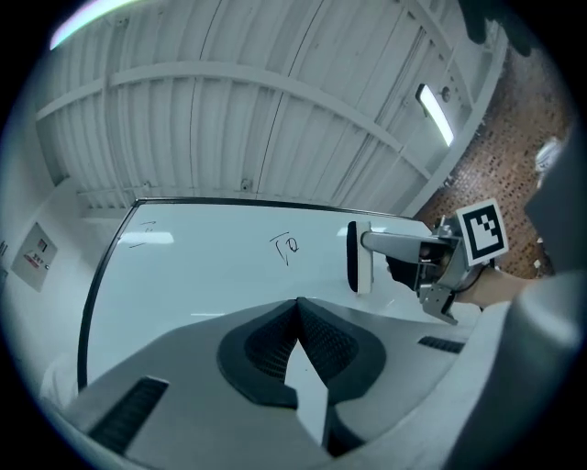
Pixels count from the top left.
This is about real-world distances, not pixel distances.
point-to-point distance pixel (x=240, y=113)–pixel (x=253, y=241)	127.9 cm.
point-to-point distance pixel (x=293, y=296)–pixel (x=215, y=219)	18.8 cm.
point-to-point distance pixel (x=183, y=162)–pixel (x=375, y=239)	159.2 cm.
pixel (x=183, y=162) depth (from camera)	101.6 cm.
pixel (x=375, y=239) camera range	16.5 cm.
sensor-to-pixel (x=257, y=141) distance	112.1 cm.
